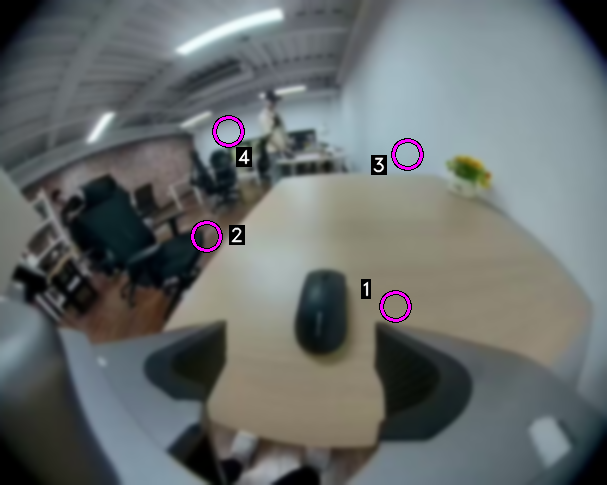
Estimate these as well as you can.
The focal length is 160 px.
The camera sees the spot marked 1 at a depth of 18 centimetres.
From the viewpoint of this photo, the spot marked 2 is 216 centimetres away.
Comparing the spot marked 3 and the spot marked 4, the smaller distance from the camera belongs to the spot marked 3.
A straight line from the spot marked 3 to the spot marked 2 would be 270 centimetres long.
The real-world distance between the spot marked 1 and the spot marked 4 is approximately 692 centimetres.
